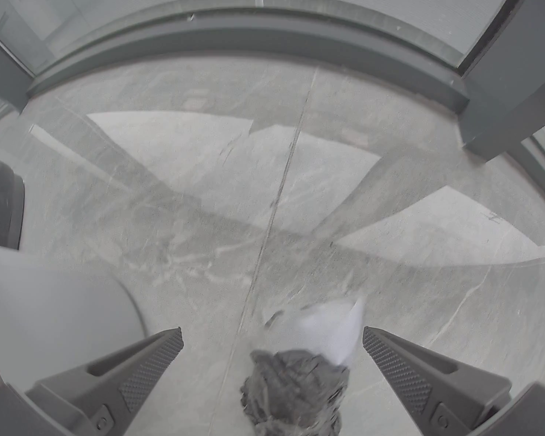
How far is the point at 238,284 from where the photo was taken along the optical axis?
0.183 m

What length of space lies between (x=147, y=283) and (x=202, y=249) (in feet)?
0.262

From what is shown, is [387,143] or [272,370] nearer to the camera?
[272,370]

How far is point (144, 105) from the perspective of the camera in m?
0.252

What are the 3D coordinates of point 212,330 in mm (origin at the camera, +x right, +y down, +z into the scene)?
(-62, 115, 172)

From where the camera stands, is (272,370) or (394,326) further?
(394,326)

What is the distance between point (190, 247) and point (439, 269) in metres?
0.290

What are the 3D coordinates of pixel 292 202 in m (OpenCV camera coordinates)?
(0.021, -0.017, 0.203)

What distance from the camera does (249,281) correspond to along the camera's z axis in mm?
184

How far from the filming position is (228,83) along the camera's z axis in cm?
25.4

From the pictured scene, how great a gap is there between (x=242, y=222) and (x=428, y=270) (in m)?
0.219

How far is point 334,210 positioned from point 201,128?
195mm

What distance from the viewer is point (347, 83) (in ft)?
0.822

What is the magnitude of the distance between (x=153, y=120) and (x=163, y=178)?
0.108m

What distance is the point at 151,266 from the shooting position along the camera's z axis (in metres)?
0.190

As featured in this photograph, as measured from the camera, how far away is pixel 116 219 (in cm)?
20.4

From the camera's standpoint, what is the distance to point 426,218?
19.3 cm

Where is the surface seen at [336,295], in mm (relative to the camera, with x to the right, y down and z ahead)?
(65, 76, 177)

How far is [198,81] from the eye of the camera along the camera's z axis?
0.259 metres

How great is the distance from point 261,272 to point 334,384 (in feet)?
0.388
